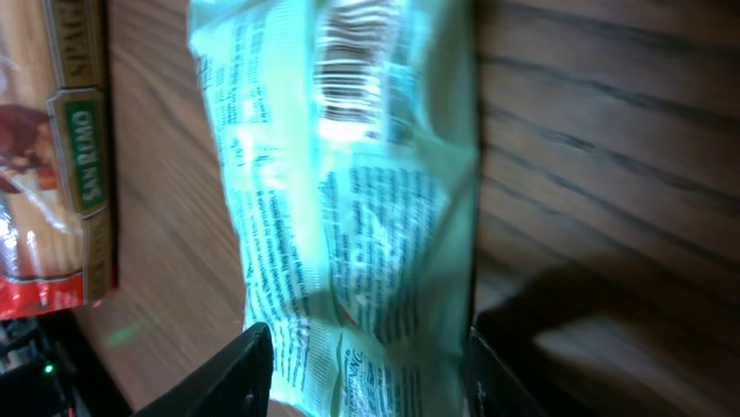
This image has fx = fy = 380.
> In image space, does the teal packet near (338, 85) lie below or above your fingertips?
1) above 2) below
1
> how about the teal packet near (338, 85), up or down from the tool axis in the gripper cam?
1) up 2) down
1
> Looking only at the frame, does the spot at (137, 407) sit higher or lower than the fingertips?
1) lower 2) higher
1
